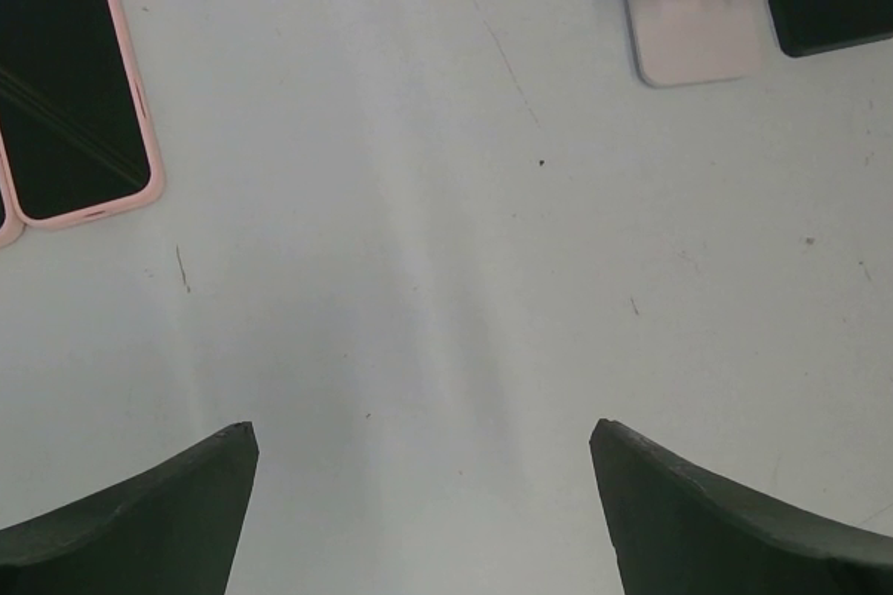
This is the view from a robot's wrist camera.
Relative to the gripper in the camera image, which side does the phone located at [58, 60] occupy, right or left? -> left
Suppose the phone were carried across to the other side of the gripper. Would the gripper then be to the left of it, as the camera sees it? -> yes
